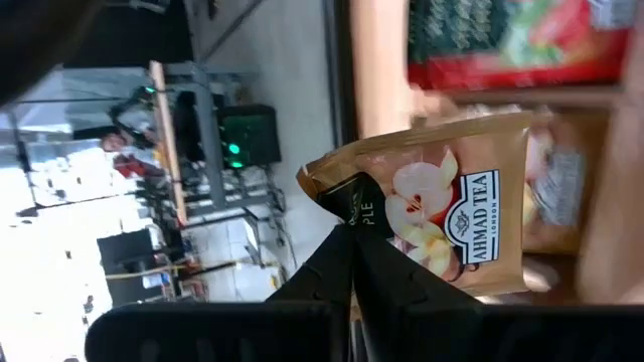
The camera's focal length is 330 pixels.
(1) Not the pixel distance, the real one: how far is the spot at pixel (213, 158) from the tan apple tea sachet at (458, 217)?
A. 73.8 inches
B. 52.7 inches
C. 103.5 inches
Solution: C.
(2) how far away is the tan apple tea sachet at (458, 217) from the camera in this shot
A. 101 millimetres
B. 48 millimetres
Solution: A.
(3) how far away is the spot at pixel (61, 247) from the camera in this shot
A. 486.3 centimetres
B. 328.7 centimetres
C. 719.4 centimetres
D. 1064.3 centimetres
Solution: B.
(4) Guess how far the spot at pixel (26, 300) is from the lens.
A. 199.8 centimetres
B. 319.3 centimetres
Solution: B.
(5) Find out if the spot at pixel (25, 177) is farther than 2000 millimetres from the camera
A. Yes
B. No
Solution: A.
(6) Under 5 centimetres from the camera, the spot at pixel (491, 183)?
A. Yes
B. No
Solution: B.
